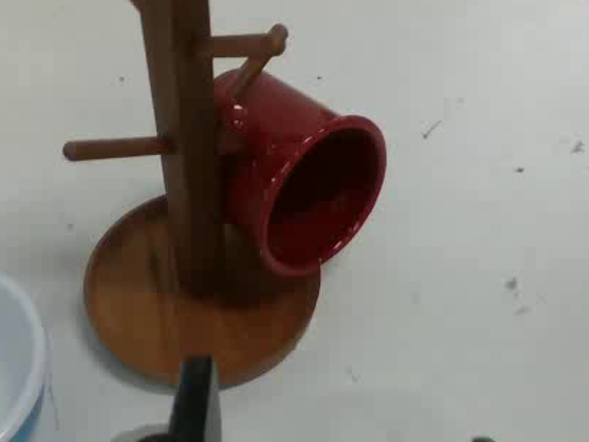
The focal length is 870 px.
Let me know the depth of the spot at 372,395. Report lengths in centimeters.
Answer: 49.5
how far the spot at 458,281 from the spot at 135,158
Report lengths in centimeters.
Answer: 24.3
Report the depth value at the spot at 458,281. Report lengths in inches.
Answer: 21.5
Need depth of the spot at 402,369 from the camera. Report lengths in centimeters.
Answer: 50.6
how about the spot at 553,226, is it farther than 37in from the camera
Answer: no
